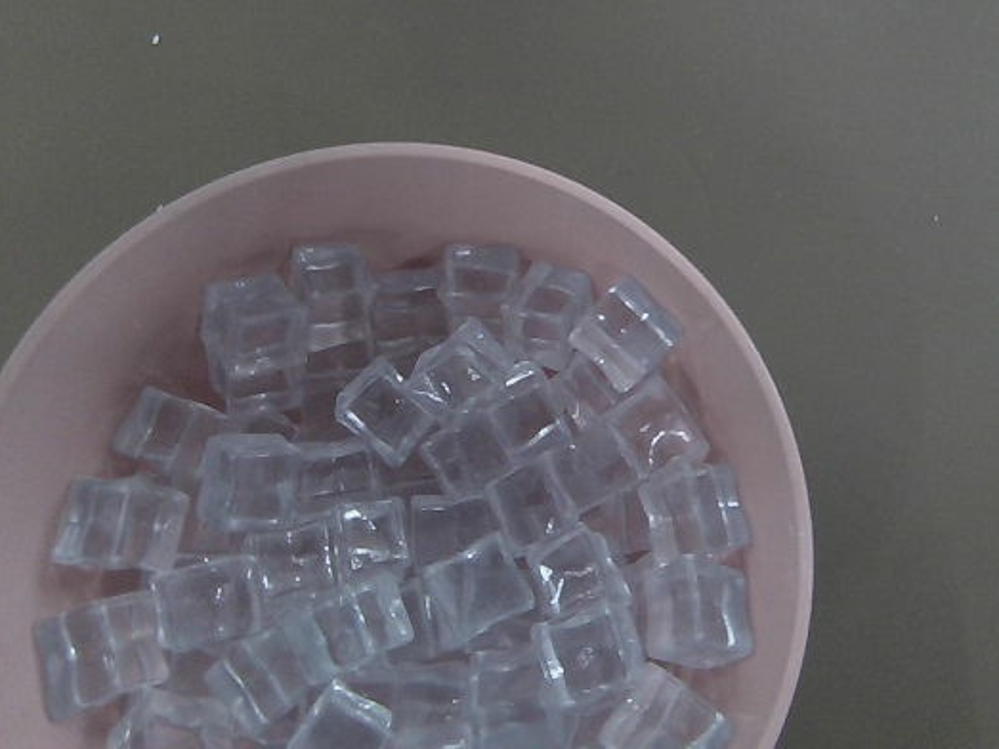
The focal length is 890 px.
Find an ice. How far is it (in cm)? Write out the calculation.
Position in the image: (121, 520)
Opposite edges: (116, 567), (125, 478)
Size in the image = √((125 − 116)² + (567 − 478)²) = 89 px
Real size ≈ 2.3 cm
Distance = focal length × real size ÷ size in the image = 890 × 2.3 ÷ 89 = 23.0 cm
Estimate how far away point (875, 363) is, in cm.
33.3
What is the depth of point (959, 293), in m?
0.341
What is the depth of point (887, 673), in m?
0.318
